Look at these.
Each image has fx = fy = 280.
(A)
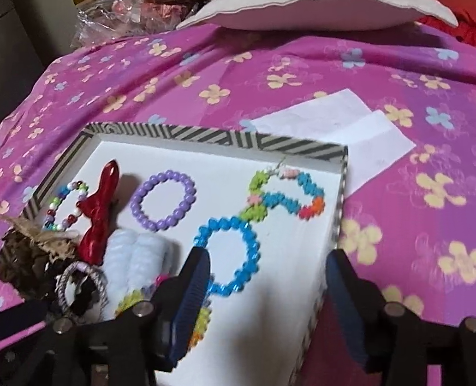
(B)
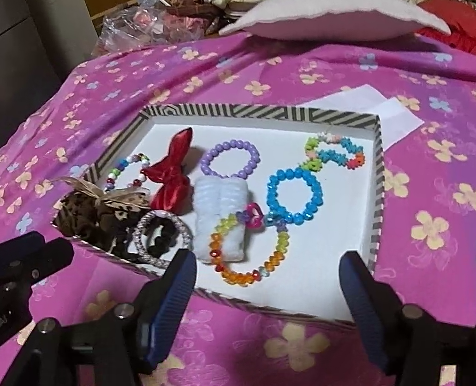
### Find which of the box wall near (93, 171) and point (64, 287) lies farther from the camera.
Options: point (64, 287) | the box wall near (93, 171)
the box wall near (93, 171)

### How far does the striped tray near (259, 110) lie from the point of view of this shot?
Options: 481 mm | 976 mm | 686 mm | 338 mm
338 mm

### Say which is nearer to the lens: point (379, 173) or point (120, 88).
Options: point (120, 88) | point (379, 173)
point (379, 173)

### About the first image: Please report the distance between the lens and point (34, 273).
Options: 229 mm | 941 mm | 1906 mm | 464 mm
229 mm

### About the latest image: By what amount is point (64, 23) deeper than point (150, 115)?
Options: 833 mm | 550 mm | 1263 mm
833 mm

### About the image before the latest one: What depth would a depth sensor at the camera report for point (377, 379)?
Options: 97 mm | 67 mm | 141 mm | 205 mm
141 mm

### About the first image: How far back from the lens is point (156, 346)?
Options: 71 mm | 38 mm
71 mm

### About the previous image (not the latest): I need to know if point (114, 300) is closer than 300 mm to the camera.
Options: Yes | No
Yes

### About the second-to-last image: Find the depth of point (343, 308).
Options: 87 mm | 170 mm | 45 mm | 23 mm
87 mm

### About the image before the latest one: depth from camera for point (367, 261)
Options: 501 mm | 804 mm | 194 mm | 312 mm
194 mm

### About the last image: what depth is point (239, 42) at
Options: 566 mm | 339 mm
566 mm

